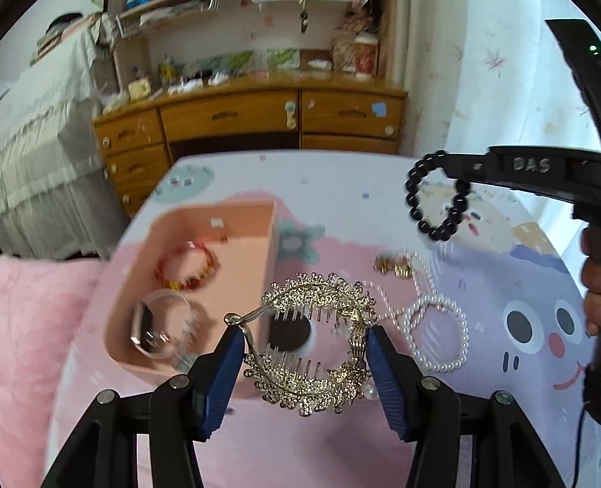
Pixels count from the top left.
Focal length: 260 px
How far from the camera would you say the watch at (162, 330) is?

20.5cm.

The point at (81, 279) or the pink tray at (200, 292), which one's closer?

The pink tray at (200, 292).

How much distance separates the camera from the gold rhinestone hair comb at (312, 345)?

20.0cm.

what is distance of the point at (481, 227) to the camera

31.1cm.

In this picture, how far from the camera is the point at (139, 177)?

92.6cm.

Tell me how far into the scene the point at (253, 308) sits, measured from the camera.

22.4cm.

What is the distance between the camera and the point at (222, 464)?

12.9cm.

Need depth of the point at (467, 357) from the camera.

18.2cm.

